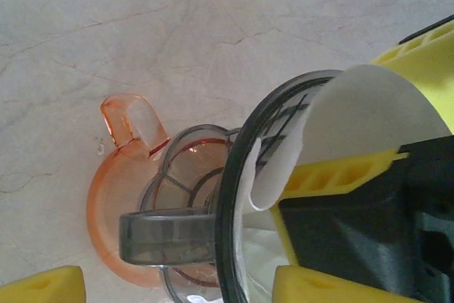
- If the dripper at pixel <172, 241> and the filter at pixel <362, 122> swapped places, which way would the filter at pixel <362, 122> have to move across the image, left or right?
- Left.
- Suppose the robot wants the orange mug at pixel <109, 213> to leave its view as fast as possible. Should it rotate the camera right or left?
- Right.
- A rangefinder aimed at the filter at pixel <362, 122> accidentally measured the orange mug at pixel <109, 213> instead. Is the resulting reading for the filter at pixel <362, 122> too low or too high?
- Too high.
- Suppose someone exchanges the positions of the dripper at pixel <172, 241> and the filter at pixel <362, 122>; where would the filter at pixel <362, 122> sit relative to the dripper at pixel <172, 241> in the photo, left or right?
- Left.
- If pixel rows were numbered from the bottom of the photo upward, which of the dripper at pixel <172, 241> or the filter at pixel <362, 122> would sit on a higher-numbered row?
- The filter.
